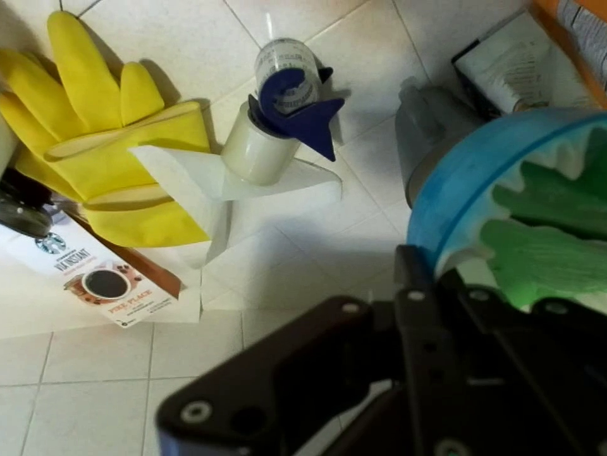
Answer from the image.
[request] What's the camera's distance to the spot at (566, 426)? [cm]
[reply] 7.1 cm
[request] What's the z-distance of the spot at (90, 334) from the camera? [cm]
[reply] 56.8 cm
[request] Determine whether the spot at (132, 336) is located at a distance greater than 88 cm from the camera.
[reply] nope
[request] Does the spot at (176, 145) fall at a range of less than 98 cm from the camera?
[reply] yep
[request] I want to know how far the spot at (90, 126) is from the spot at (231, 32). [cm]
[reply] 13.1 cm
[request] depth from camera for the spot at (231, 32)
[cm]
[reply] 36.8 cm
